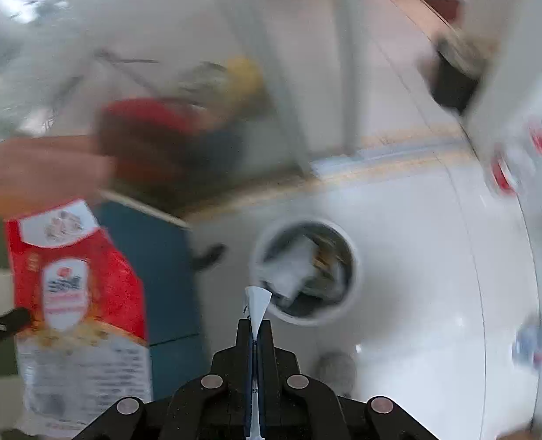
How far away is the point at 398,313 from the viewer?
0.76m

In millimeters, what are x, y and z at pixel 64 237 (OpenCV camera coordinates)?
(-164, 8, 170)

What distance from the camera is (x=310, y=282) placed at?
654 millimetres

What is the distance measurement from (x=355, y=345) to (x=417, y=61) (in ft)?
3.98

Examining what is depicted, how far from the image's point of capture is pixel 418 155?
859 millimetres

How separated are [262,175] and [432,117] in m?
0.72

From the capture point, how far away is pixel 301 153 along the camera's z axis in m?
0.77

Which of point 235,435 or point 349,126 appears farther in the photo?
point 349,126

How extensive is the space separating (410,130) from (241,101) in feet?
2.22

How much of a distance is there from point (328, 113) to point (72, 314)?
71.7 centimetres

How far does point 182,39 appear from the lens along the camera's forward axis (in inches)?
13.98

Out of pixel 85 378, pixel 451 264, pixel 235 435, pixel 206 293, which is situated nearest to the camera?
pixel 235 435

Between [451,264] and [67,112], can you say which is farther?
[451,264]

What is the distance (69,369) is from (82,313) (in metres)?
0.05

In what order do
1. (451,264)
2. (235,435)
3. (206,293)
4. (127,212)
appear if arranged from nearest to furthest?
(235,435) < (127,212) < (451,264) < (206,293)

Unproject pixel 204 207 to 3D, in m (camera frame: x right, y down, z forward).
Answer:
(-0.251, -0.049, 1.010)

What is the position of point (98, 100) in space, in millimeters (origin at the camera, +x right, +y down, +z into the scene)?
(-330, -251, 418)

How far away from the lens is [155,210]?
2.359ft

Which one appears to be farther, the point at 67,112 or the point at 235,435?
the point at 67,112

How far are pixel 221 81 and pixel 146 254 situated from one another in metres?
0.45

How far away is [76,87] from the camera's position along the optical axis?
1.189ft

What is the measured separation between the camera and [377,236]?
2.739ft

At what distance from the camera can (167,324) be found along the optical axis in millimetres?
631
